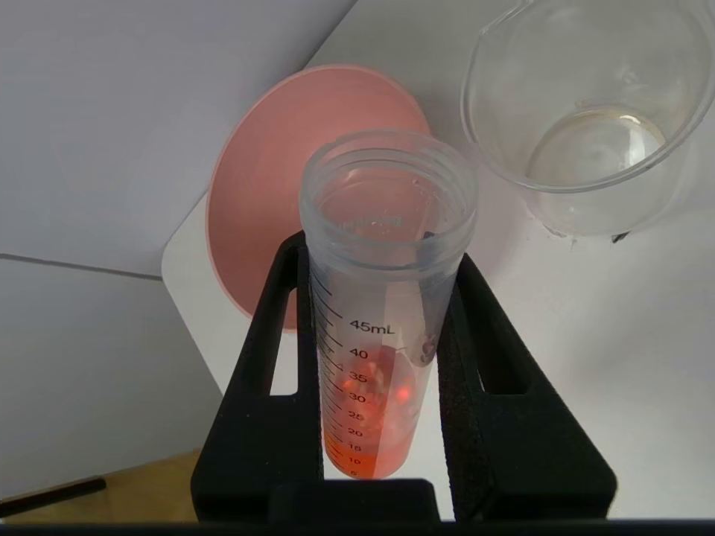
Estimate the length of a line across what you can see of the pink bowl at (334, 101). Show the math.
Actual size ≈ 14.4 cm
Edges: (210, 254), (383, 75)
Size in pixels = √((383 - 210)² + (254 - 75)²) = 249 px
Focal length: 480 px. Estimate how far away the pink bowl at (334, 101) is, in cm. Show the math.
Depth = focal length · actual size / size in pixels = 480 · 14.4 / 249 = 27.8 cm
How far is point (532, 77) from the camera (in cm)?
23.2
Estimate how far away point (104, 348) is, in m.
0.49
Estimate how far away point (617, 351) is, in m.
0.24
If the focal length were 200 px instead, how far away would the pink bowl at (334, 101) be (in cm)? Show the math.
Depth = focal length · actual size / size in pixels = 200 · 14.4 / 249 = 11.6 cm
